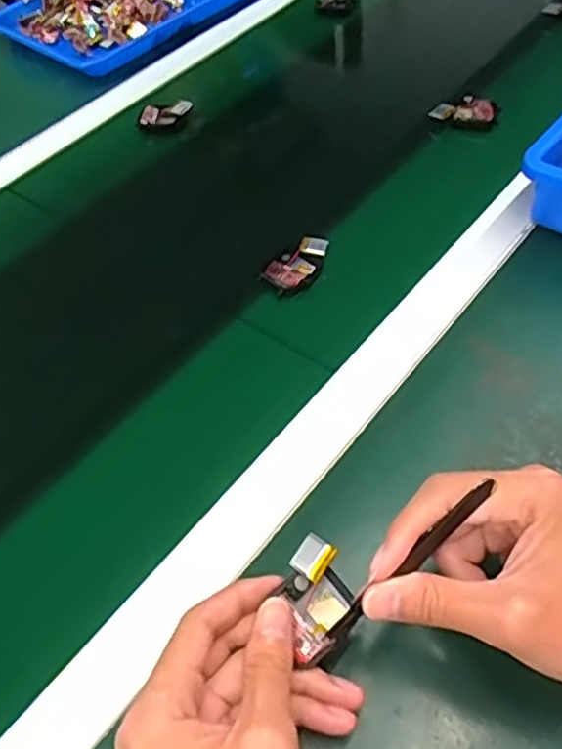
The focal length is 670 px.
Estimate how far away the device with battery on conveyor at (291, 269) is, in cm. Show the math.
Endpoints: (268, 284), (329, 242)
Actual span ≈ 5.9 cm
Span in the image = √((329 - 268)² + (284 - 242)²) = 74 px
Distance from the camera = focal length · actual span / span in the image = 670 · 5.9 / 74 = 53.4 cm
